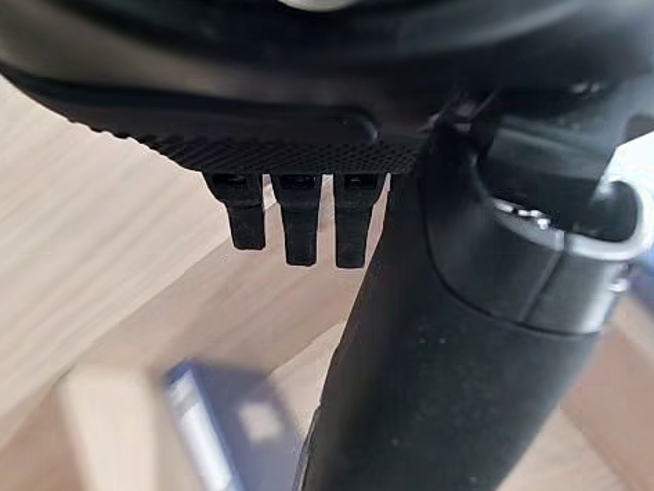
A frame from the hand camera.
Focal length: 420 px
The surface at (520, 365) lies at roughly 6 centimeters from the camera.
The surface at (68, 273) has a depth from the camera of 34 centimeters.
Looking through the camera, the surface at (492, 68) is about 5 centimeters away.
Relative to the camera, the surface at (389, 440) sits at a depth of 7 centimeters.
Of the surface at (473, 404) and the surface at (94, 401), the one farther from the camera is the surface at (94, 401).
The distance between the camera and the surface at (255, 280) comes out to 42 centimeters.
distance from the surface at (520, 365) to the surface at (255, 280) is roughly 38 centimeters
